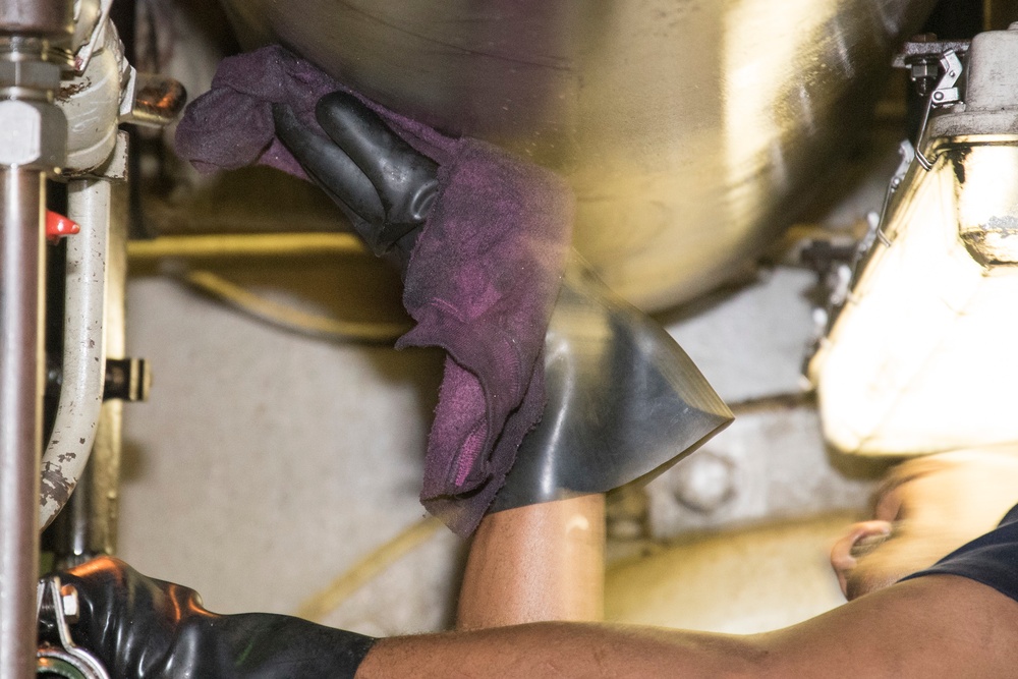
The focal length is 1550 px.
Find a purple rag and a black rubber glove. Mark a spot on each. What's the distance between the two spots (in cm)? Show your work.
Purple rag: at (445, 274), depth ≈ 106.9 cm
Black rubber glove: at (363, 169), depth ≈ 109.5 cm
Gap across the image ≈ 9.5 cm
Depth gap = 109.5 - 106.9 = 2.6 cm
Total distance = √(gap across the image² + depth gap²) = √(9.5² + 2.6²) = 9.8 cm
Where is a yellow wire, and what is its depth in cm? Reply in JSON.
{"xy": [292, 314], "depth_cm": 170.2}
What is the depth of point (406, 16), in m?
0.929
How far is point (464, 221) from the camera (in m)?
1.074
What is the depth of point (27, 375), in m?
0.833
